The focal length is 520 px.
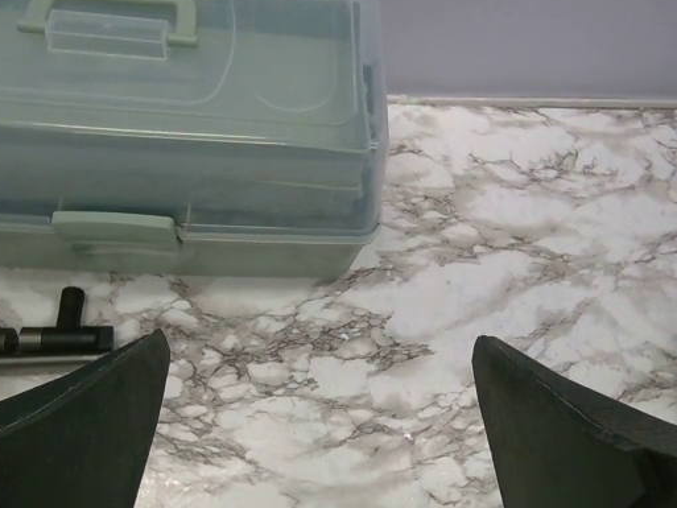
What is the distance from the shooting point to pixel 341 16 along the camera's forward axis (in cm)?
42.2

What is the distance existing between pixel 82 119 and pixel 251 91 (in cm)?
11.3

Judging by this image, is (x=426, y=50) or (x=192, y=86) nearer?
(x=192, y=86)

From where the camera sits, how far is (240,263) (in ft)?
1.61

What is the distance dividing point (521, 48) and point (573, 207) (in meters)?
0.20

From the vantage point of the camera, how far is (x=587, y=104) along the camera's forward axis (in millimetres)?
713

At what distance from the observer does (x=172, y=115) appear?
0.35 meters

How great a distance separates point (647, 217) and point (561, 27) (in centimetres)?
25.2

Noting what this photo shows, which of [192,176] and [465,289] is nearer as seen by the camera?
[192,176]

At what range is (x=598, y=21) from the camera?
0.61 meters

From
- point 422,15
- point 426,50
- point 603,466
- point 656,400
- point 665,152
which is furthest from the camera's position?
point 665,152

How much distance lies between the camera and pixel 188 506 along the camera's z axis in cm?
42.7

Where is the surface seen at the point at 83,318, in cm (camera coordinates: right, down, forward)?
(-24.3, 6.2, 48.9)

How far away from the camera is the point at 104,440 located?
0.355 ft

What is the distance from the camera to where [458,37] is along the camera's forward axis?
612mm

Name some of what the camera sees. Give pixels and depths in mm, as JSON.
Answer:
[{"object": "translucent grey-green toolbox", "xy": [143, 118], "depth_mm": 350}]

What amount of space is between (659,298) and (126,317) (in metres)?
0.58

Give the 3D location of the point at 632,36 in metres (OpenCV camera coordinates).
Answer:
(0.361, -0.267, 0.639)
